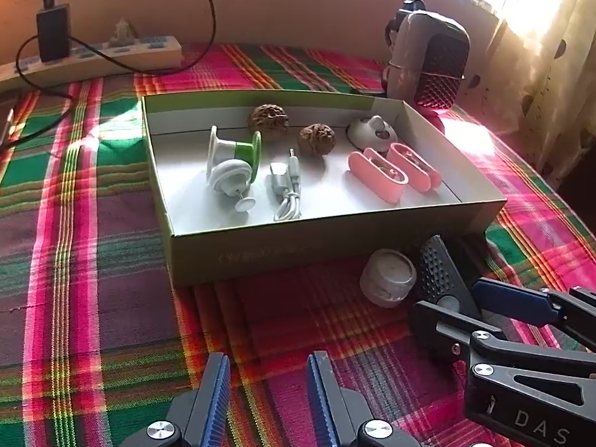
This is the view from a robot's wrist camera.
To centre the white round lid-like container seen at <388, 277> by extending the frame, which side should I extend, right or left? right
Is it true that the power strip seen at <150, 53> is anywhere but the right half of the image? yes
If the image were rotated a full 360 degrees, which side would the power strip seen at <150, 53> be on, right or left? left
